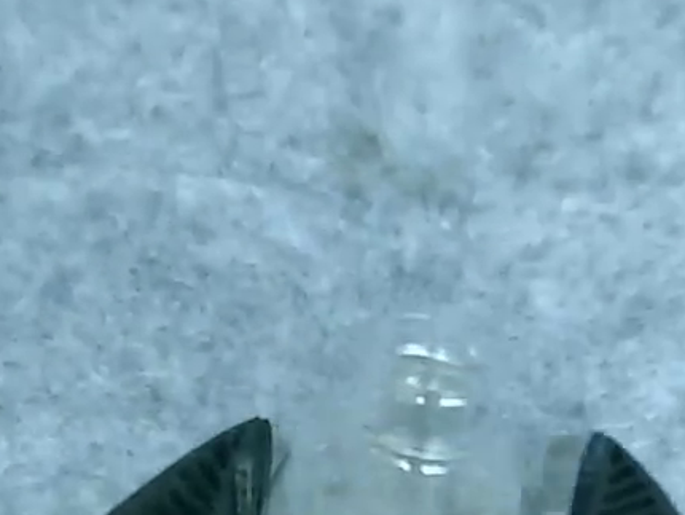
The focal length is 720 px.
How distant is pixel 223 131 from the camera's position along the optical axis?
0.345 feet

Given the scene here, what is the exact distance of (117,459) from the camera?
123 millimetres

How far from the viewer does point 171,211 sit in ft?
0.358

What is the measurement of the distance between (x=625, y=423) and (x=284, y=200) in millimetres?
68

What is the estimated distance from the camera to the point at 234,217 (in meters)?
0.109

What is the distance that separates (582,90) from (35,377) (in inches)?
3.78

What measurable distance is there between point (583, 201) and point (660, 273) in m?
0.017

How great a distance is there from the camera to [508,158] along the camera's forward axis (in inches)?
4.19

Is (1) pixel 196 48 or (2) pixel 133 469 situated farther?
(2) pixel 133 469

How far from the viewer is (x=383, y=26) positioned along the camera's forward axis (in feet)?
0.331

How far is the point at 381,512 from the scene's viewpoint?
11.9cm

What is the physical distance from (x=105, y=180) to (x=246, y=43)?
0.029m

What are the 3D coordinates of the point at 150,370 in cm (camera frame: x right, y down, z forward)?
(-3.2, 1.9, 11.7)

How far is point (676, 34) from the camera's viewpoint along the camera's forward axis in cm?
10.1

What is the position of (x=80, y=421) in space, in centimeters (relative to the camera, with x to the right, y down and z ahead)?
(-4.5, 2.8, 12.1)
